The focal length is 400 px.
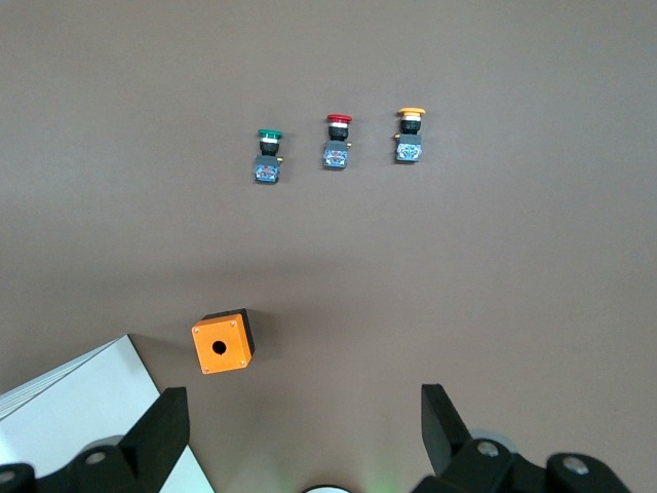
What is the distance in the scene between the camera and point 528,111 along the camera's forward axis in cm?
60.4

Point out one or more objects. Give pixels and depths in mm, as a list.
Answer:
- green button (267, 154): 612 mm

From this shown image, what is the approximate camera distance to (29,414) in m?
0.439

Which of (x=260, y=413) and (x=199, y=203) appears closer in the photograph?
(x=199, y=203)

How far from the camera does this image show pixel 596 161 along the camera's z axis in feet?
2.008

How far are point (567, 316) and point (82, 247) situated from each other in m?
0.809

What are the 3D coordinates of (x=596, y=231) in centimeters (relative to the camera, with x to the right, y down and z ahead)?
(42.4, -2.6, 62.8)

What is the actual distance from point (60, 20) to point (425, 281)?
697 millimetres

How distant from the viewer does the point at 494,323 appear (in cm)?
65.5

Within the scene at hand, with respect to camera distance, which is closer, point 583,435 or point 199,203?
point 199,203

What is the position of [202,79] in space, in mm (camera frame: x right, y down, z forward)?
(-198, -260, 609)

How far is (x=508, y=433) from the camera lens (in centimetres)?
68.3

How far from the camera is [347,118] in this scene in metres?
0.587

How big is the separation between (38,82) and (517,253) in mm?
804

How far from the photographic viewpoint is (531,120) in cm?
60.6

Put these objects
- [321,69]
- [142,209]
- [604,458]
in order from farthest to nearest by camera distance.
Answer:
1. [604,458]
2. [142,209]
3. [321,69]

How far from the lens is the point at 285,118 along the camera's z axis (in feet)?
2.019

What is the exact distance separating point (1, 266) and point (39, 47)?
35.9 cm
